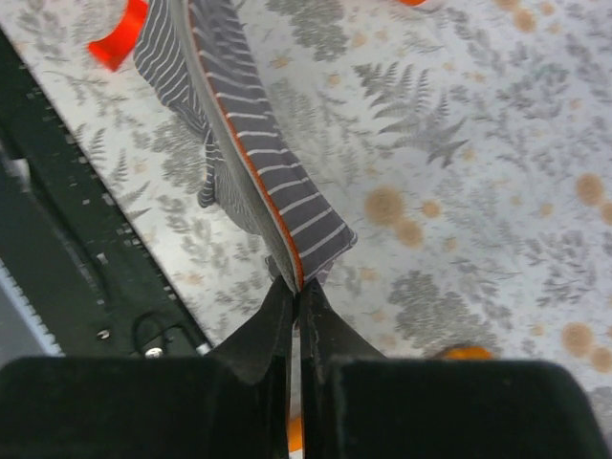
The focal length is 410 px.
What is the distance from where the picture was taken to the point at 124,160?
425mm

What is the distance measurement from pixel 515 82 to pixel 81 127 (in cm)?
49.9

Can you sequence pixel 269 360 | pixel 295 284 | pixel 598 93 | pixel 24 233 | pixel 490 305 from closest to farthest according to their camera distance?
pixel 269 360, pixel 295 284, pixel 24 233, pixel 490 305, pixel 598 93

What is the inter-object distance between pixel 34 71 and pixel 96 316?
0.851 feet

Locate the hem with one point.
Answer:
(273, 172)

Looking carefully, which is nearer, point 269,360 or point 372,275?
point 269,360

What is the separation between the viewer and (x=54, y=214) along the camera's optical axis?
40.8 centimetres

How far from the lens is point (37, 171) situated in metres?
0.410

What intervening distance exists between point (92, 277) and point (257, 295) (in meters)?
0.166

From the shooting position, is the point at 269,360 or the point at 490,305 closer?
the point at 269,360

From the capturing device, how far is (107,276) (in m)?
0.411

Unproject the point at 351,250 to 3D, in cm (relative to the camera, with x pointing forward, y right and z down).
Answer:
(45.4, 4.9, 2.3)

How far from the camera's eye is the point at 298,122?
0.458 meters

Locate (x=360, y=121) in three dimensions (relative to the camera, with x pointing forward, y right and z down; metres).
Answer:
(0.469, 0.061, -0.121)

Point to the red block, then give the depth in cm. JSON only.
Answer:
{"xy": [118, 38], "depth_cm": 42.3}

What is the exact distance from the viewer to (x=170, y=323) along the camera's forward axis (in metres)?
0.416

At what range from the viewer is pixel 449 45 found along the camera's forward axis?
49.6cm

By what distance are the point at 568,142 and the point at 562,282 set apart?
171mm

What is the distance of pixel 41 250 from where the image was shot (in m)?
0.402
